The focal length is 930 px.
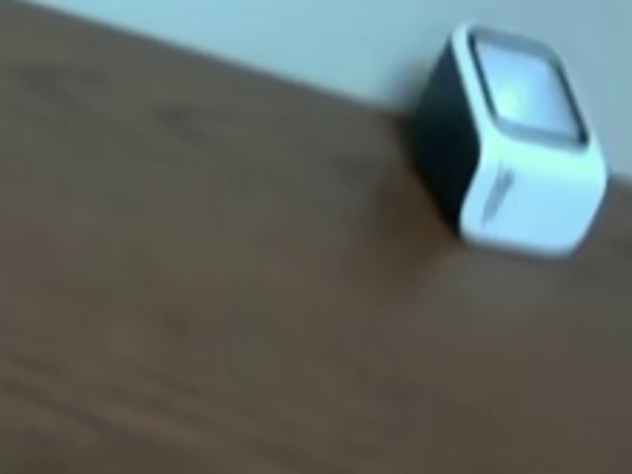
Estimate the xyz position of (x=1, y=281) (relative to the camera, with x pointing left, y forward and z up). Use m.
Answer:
(0.128, 0.369, -0.018)

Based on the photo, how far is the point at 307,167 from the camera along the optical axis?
55.1 centimetres

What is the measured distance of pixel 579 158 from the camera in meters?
0.552

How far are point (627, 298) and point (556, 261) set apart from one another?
46 millimetres

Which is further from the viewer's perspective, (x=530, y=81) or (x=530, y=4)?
(x=530, y=4)

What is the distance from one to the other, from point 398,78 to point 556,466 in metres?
0.317

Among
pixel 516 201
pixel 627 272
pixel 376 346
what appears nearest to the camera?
pixel 376 346

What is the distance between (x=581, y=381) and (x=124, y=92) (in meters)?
0.292

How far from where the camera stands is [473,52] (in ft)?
1.878

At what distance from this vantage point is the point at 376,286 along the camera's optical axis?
1.575ft

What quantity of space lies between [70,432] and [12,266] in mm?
87

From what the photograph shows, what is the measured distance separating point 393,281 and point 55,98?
209 millimetres

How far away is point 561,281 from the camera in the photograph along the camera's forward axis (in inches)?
22.16

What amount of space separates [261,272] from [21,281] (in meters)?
0.121

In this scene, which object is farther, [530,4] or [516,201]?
[530,4]

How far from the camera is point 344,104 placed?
0.646m

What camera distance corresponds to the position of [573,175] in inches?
21.49

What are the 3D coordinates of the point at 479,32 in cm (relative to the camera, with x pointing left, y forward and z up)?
(-10.1, 58.7, 12.9)

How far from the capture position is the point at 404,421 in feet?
1.335

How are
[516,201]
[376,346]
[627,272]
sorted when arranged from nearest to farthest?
[376,346] → [516,201] → [627,272]

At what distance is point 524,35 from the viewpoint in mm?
656

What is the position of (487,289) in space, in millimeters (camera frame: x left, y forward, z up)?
(-91, 523, -27)
